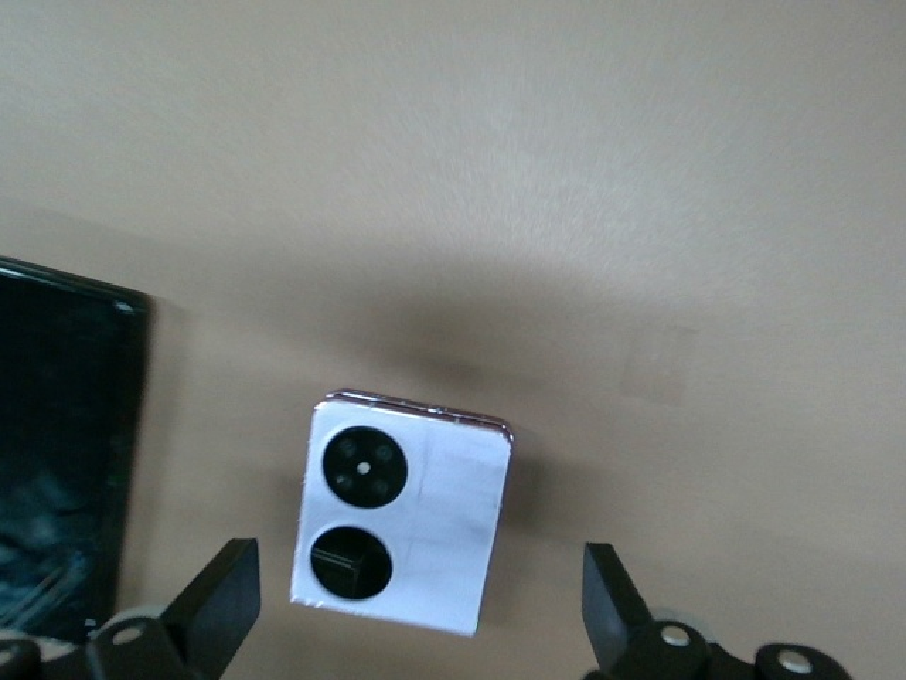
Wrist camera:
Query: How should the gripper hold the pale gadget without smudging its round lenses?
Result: Gently, by its side edges
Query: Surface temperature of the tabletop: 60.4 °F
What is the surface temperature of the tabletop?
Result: The tabletop's surface temperature is 60.4 °F.
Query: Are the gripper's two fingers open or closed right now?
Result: Open, spread apart
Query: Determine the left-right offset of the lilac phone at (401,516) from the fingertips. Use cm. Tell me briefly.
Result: Best guess: 1.0 cm to the left.
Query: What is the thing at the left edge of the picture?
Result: It is a flat, dark device with a glossy black surface, like a phone or tablet.
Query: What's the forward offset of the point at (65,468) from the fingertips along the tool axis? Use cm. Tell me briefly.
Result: Still 5.4 cm.
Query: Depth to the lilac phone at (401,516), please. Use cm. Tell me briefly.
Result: Roughly 19.8 cm.
